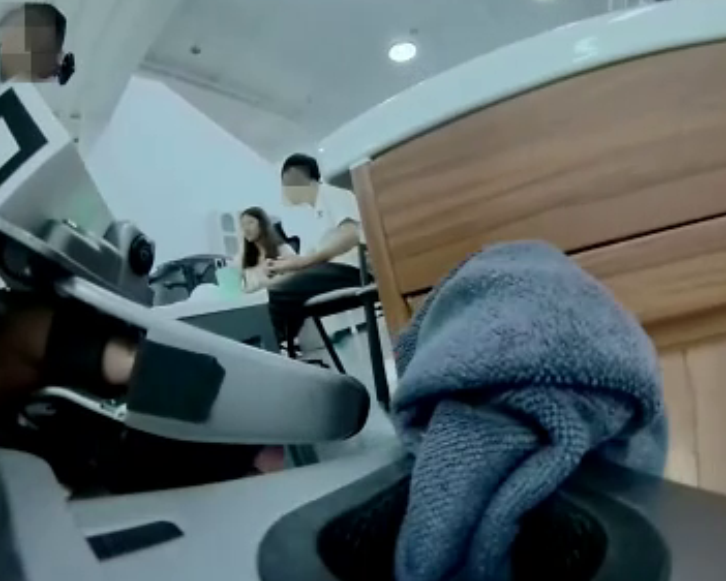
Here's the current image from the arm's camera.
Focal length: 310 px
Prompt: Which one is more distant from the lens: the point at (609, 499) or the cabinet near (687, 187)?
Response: cabinet near (687, 187)

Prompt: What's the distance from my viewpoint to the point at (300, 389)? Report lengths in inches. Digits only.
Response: 4.1

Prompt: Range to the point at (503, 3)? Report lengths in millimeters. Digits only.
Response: 3753

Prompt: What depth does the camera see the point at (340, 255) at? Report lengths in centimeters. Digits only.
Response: 146.6

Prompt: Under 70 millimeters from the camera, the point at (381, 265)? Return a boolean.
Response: false

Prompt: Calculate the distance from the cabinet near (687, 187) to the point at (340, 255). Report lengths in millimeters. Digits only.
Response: 1419

